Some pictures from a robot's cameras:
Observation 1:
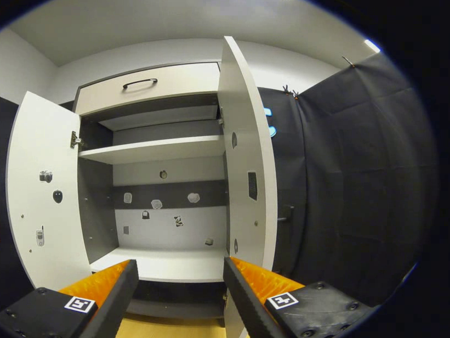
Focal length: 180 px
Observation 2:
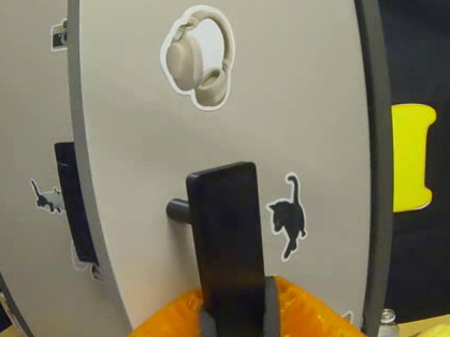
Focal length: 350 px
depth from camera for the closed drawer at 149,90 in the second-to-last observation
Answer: 0.232m
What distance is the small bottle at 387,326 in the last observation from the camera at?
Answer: 0.244m
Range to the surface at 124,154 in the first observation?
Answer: 0.272m
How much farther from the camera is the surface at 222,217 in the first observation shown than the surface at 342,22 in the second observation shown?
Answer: 0.242m
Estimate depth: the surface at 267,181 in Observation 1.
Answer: 0.100m
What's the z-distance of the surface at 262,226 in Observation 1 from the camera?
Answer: 0.103m
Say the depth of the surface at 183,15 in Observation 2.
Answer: 0.117m
